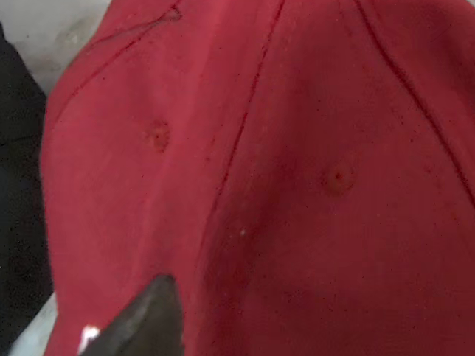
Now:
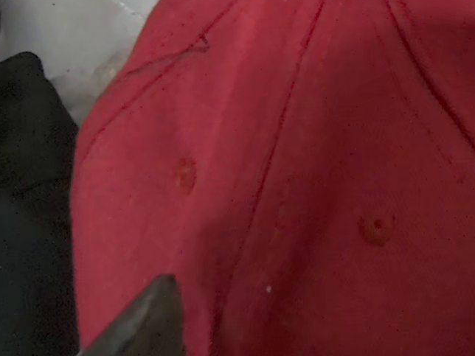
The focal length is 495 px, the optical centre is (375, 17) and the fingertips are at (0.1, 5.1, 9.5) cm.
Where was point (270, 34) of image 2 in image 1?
[242, 6]
